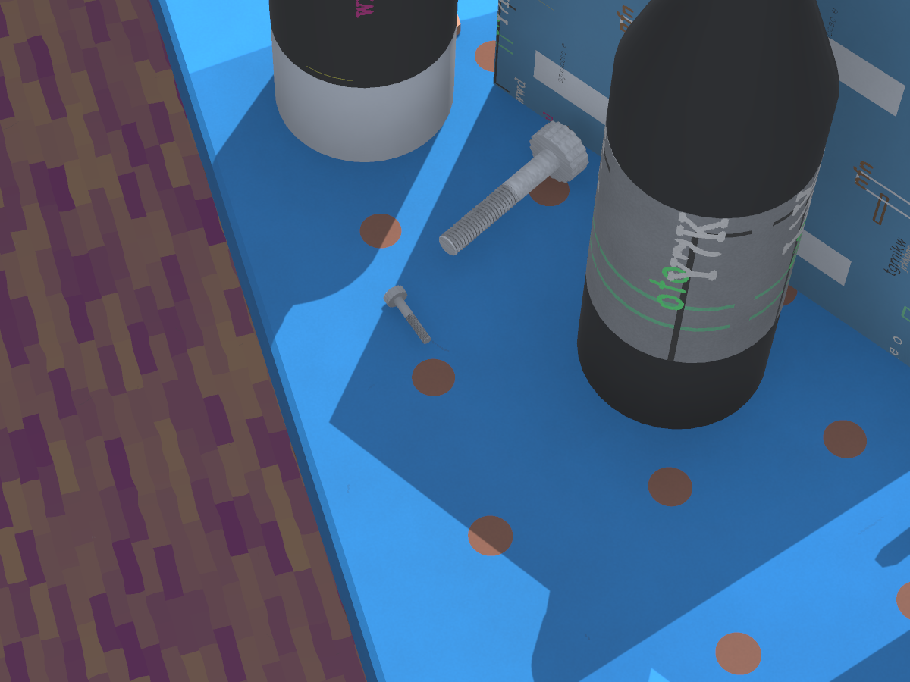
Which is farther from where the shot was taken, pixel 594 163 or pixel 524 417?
pixel 594 163

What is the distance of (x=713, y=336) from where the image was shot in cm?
68.2

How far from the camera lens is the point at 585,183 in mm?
776

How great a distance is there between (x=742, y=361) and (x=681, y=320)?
1.46 inches

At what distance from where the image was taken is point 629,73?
616 mm

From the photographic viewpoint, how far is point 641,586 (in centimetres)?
70.1

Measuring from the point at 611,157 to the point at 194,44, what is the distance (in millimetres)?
212

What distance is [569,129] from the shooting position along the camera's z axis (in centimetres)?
76.4

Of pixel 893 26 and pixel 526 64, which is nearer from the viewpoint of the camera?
pixel 893 26

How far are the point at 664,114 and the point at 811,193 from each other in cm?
6.4

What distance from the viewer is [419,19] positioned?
72.5cm

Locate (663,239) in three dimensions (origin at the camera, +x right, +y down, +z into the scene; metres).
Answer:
(0.057, -0.028, 0.646)

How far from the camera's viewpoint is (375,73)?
739mm

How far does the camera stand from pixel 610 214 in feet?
2.17

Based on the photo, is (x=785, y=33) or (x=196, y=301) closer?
(x=785, y=33)

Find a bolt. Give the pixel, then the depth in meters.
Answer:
[397,300], 0.745 meters

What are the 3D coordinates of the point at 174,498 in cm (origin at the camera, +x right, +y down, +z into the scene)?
(-18.6, 10.4, 157.0)

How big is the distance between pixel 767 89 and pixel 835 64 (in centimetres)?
3.5
